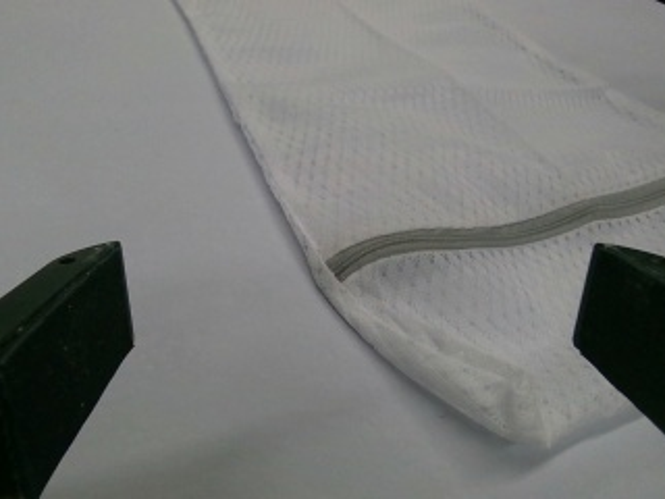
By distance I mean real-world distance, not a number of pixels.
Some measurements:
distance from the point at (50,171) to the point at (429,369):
8 inches
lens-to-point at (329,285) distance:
7 inches
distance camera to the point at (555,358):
7 inches
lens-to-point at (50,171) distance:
8 inches
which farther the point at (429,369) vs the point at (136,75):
the point at (136,75)
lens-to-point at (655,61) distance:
17 inches
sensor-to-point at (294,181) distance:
9 inches
